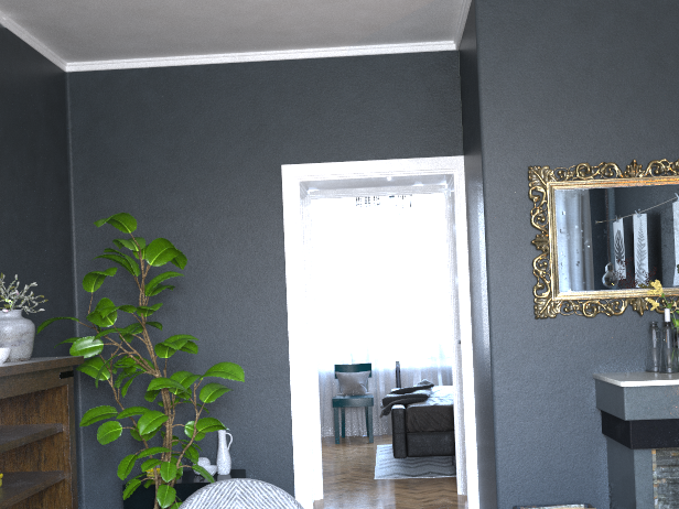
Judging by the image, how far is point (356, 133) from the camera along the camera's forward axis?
6183mm

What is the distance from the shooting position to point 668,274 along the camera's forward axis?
489 cm

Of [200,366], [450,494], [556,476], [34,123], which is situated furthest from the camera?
[450,494]

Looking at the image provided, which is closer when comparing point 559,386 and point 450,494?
point 559,386

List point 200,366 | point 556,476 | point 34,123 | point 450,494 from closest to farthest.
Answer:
point 556,476
point 34,123
point 200,366
point 450,494

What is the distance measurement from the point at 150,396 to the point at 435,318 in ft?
18.7

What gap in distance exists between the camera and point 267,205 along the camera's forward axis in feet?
20.3

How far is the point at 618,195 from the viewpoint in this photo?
4.93 meters

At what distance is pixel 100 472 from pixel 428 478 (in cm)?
271

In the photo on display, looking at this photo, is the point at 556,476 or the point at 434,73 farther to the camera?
the point at 434,73

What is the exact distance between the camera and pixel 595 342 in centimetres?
491

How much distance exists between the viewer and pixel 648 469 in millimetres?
4318

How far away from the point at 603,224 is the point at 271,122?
2280 millimetres

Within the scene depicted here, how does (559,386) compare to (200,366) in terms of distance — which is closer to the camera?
(559,386)

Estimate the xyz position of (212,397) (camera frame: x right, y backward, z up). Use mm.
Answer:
(-668, -5097, -750)

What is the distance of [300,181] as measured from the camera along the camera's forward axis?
618cm

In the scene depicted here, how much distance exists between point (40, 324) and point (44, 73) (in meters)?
1.52

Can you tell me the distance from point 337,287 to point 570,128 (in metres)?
5.92

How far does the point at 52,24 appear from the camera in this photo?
216 inches

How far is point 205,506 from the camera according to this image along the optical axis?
2.97m

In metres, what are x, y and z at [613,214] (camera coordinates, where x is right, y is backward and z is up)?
(1.37, -4.93, 0.20)

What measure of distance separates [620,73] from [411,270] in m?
5.81

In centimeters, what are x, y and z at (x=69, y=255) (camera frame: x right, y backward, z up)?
(-170, -618, -1)
